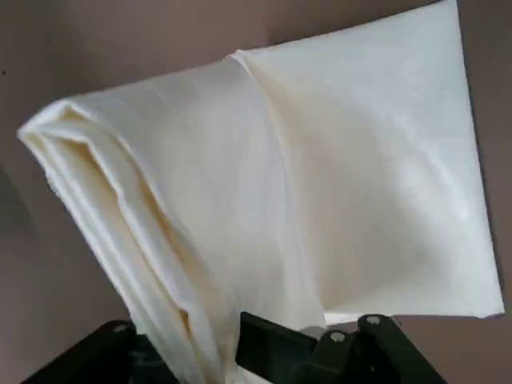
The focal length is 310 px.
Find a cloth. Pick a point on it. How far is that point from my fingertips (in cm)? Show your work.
Where the fingertips would meet: pixel (240, 301), depth ≈ 15.6 cm
Cloth: pixel (360, 161), depth ≈ 25.7 cm
Forward = object depth − fingertip depth = 25.7 − 15.6 = 10.1 cm
Right of the fingertips ≈ 9.4 cm
Down from the fingertips ≈ -8.1 cm
Distance = √(forward² + right² + down²) = √(10.1² + 9.4² + (-8.1)²) = 16.0 cm
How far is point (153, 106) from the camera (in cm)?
12.2
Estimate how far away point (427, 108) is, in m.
0.24
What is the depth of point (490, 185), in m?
0.24
